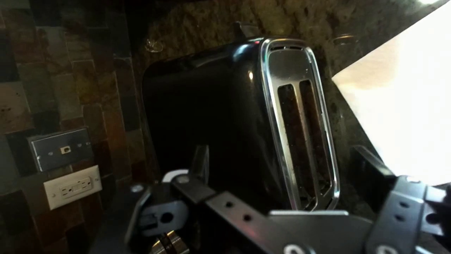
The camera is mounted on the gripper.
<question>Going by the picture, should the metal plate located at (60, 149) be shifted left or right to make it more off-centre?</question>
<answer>Left.</answer>
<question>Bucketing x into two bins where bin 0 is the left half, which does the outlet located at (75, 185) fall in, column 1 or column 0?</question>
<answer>Column 0.</answer>
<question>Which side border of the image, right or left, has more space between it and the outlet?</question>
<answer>Right.</answer>
